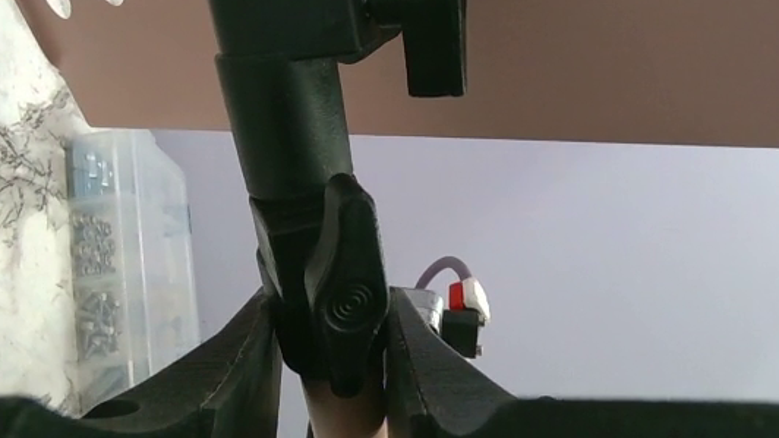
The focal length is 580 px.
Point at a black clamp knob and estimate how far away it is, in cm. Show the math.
Pixel: (346, 283)
Edge pixels: (306, 292), (384, 279)
Apparent size = sqrt((384 - 306)^2 + (292 - 279)^2) = 79 px
Real size: about 1.5 cm
Depth = focal length * real size / apparent size = 580 * 1.5 / 79 = 11.0 cm
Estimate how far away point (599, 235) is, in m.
0.658
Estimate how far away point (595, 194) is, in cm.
64.7
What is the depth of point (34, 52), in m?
0.346
